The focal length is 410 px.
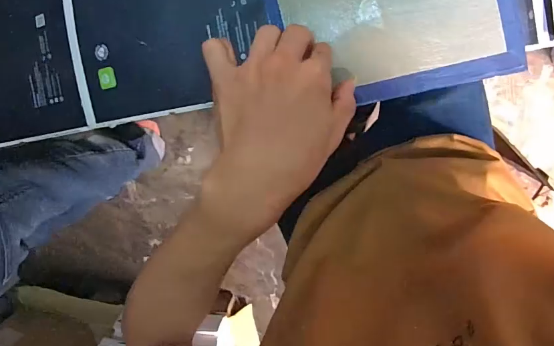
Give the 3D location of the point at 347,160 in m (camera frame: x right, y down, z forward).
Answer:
(0.088, -0.015, 0.505)

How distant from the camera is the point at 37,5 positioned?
0.47m

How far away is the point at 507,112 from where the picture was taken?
1167 millimetres

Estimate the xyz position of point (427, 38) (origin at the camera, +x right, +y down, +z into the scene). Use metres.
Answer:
(0.122, -0.106, 0.301)

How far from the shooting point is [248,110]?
0.816 feet

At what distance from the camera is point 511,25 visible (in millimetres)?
287

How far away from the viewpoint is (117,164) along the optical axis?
1038mm

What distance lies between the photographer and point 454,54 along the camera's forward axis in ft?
0.99

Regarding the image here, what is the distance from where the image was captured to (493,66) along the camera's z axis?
30.4cm

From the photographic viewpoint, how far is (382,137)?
49.3cm

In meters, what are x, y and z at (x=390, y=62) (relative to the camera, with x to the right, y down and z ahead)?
(0.090, -0.086, 0.308)

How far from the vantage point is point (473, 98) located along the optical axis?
484mm
